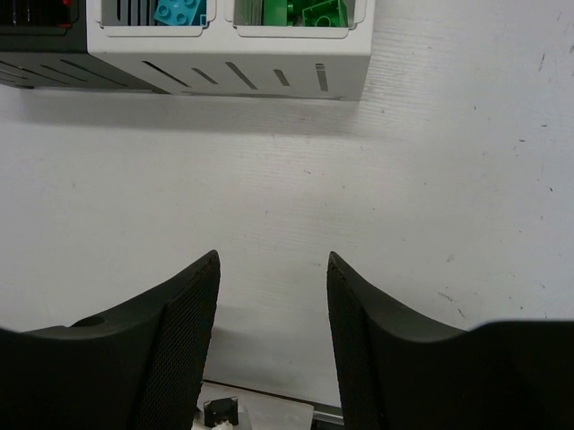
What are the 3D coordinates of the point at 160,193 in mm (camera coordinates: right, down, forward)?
(-137, -28, 379)

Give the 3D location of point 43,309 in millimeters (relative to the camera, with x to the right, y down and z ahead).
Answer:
(-297, 109, 424)

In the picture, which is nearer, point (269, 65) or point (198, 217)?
point (269, 65)

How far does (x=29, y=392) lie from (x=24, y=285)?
0.480 meters

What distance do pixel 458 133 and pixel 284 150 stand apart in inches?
6.49

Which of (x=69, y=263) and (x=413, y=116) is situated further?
(x=69, y=263)

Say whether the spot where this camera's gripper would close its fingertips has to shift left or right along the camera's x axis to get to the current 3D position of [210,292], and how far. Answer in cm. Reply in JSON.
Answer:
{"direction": "left", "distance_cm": 2.2}

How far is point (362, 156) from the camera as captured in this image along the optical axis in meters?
0.341

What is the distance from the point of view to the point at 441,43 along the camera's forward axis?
317 mm

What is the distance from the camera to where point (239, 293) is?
381 millimetres

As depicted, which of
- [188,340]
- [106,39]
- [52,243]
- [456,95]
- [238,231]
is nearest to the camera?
[188,340]

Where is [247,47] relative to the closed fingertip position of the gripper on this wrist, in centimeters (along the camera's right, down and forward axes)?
(-1.8, -12.4, 6.8)

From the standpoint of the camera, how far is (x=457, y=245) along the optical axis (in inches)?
13.31

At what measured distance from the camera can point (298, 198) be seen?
35.6cm

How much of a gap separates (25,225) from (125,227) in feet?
0.427

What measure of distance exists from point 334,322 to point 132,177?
33.3cm

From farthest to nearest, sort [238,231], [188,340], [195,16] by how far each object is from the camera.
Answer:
[238,231] > [195,16] > [188,340]

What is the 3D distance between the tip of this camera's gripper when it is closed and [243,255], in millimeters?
229

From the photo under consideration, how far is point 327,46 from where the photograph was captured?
0.689 feet

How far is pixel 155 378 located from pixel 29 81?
1.281 ft

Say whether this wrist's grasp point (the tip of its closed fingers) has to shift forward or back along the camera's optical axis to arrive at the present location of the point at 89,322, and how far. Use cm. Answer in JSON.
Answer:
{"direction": "back", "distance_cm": 7.5}

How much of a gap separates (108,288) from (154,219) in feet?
0.341

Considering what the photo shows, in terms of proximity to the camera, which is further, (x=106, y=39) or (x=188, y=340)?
(x=106, y=39)

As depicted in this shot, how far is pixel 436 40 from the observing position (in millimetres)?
317

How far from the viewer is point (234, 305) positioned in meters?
0.383

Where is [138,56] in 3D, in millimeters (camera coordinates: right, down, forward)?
(-101, -111, 236)

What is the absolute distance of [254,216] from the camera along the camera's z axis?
366mm
